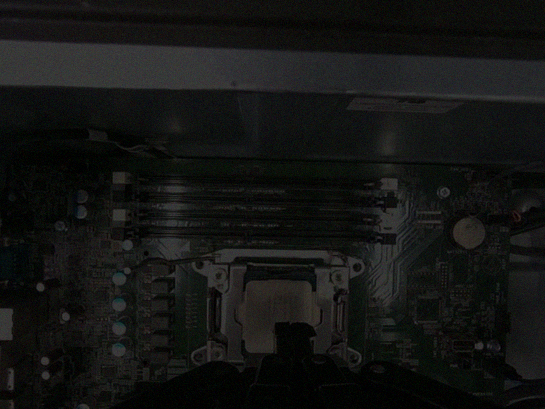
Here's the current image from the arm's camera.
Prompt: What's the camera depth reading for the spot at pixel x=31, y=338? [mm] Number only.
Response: 194

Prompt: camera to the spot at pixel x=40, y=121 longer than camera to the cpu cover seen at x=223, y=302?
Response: no

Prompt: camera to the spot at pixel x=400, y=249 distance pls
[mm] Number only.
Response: 205

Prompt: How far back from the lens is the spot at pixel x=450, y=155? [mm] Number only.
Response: 172

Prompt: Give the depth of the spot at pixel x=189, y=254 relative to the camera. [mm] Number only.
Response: 201

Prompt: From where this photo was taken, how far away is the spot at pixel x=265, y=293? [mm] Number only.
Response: 195

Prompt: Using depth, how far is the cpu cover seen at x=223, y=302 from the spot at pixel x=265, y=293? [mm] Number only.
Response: 25

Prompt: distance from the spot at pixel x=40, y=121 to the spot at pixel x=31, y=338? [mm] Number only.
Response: 136

